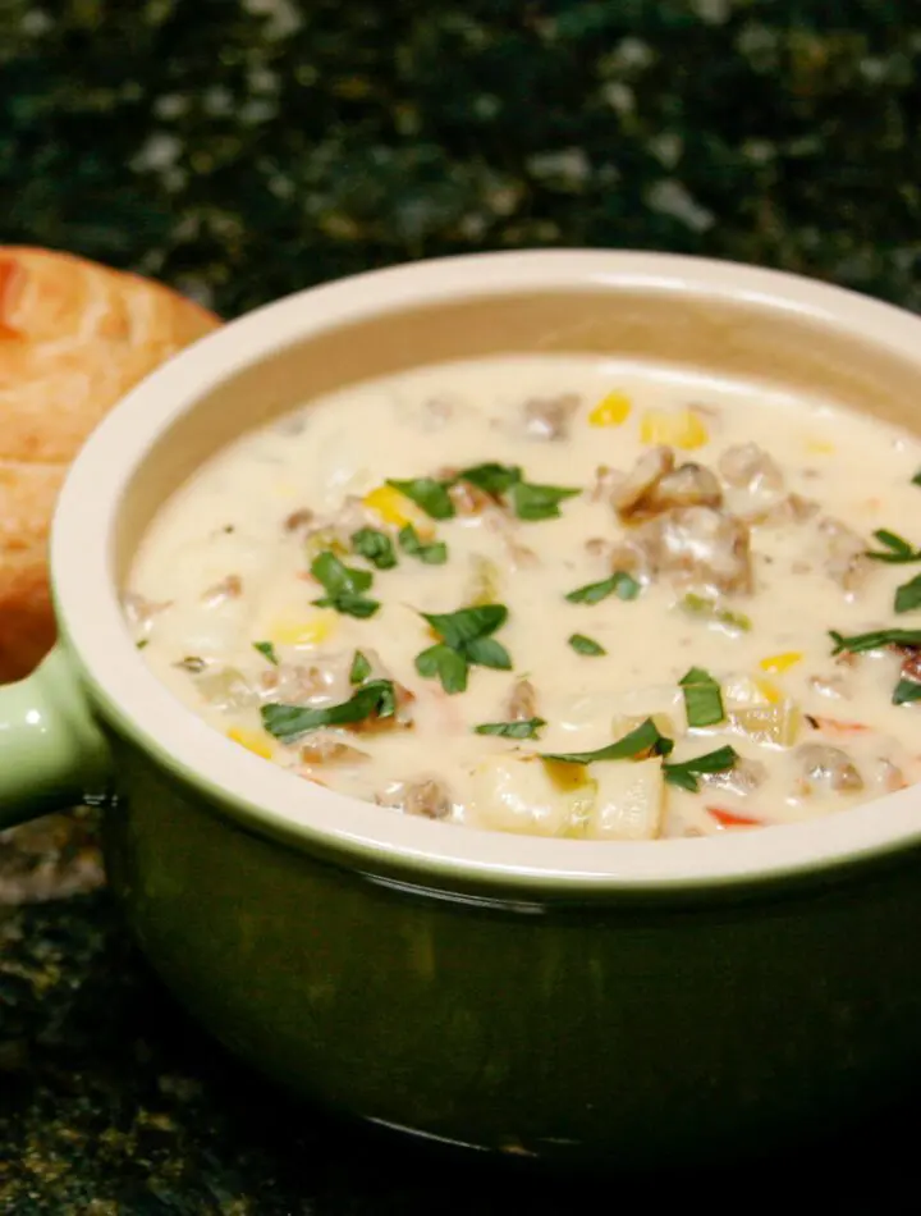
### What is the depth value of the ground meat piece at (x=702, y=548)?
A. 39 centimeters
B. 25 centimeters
A

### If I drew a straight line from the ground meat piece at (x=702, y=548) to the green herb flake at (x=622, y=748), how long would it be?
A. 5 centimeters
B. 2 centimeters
A

